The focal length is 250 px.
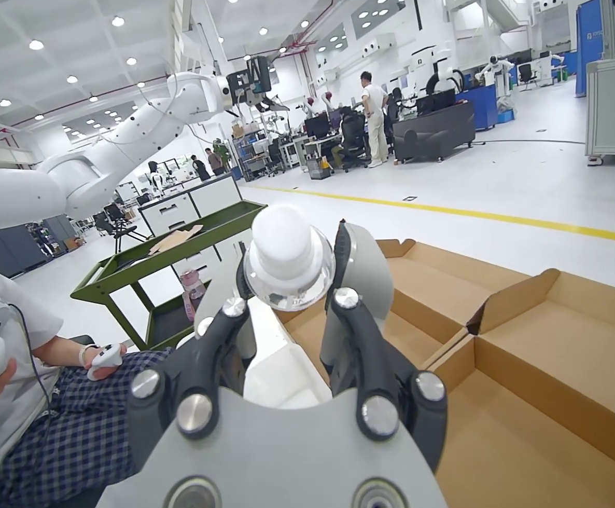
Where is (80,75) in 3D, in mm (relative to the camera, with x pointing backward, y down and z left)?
(-4808, -3997, 5108)

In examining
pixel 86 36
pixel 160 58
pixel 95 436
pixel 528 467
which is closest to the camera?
pixel 528 467

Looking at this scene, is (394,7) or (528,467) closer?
(528,467)

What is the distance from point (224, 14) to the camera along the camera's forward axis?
4739 millimetres

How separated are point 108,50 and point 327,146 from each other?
16.351 ft

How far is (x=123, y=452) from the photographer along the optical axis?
1.827 ft

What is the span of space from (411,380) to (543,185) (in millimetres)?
2965

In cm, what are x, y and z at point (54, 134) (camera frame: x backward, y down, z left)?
(-558.9, -305.3, 650.6)

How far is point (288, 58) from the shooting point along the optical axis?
6763 mm

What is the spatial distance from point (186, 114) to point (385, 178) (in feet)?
11.89

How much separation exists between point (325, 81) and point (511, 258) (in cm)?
712.7

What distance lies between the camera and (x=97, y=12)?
3.38 m

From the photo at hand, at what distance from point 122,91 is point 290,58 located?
4.69 meters

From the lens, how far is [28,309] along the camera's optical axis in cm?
58.7

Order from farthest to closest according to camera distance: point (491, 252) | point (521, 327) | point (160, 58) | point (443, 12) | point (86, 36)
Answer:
point (160, 58) → point (443, 12) → point (86, 36) → point (491, 252) → point (521, 327)

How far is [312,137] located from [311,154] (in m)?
0.39

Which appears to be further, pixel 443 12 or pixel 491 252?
pixel 443 12

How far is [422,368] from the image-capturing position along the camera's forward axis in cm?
34.0

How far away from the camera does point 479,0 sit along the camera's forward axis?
457.2 cm

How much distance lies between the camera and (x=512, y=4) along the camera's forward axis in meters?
4.84

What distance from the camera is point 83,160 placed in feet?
1.50

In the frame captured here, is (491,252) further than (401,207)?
No

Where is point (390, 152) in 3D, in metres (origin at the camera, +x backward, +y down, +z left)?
(-4.973, -2.055, -1.661)
